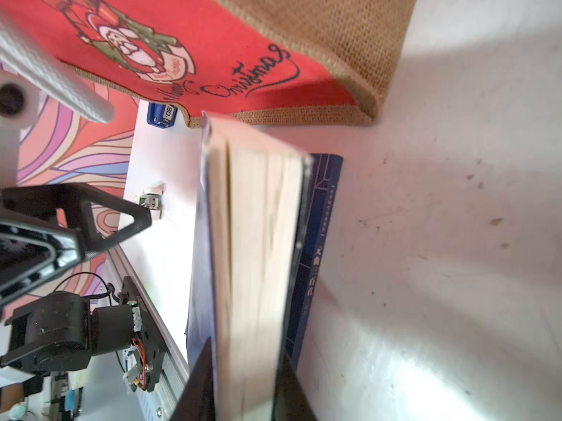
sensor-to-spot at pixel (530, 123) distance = 11.4 centimeters.
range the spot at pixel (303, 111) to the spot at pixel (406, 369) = 15.8 centimeters.
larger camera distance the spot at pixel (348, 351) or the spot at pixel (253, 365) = The spot at pixel (348, 351).
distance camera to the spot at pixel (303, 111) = 18.1 centimeters.
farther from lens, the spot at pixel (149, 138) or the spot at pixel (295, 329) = The spot at pixel (149, 138).
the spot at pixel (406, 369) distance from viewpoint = 13.2 centimeters.
